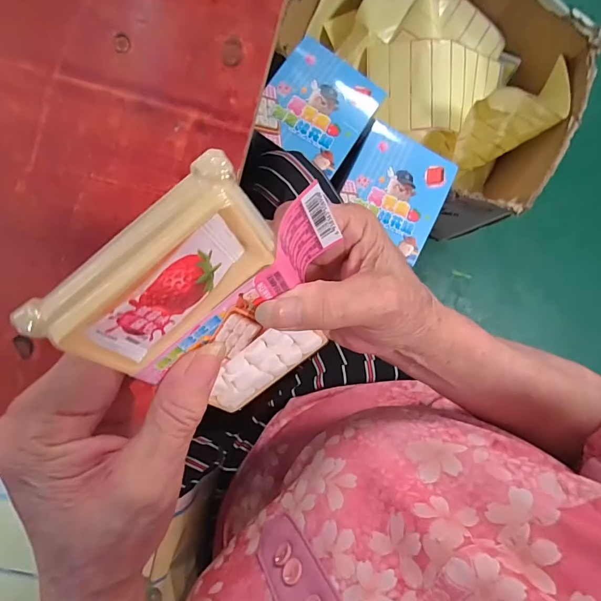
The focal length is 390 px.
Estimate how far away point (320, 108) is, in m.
0.56
